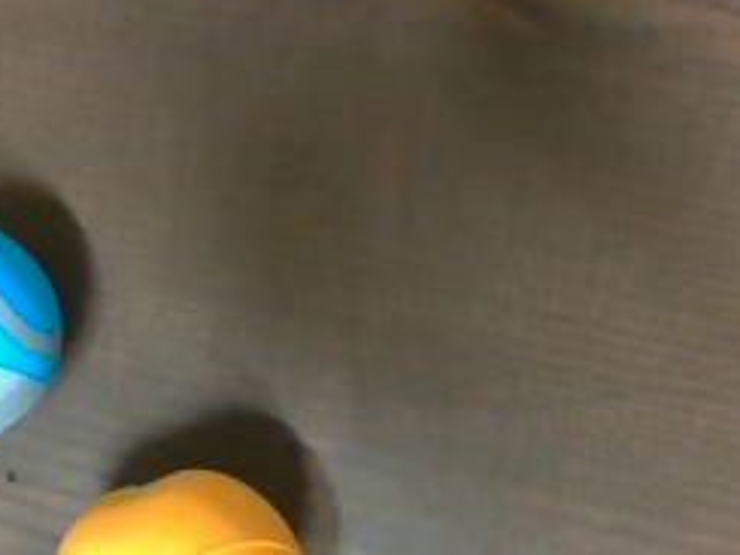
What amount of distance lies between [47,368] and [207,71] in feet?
0.332

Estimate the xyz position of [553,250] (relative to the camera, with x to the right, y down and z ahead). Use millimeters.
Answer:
(52, -7, 288)

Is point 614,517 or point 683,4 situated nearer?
point 614,517

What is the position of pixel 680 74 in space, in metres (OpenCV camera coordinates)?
(0.089, -0.058, 0.298)

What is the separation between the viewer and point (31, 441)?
0.893ft

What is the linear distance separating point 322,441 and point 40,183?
0.362 ft

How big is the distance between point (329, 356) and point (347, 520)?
0.153 feet

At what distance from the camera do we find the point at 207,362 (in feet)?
0.912

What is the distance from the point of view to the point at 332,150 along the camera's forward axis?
11.39 inches

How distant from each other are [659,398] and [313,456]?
0.326 ft

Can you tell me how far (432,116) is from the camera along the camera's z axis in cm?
29.2

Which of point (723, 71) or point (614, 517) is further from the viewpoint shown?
point (723, 71)

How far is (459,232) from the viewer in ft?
0.944

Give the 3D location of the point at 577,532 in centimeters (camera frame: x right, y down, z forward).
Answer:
(5.8, 7.2, 27.7)

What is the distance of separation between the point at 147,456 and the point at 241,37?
0.124m

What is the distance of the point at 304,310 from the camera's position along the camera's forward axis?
0.924 feet

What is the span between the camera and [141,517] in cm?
22.0

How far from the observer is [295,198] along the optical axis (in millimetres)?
286

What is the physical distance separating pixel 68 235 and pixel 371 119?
0.094m

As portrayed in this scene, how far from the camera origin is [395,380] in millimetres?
280
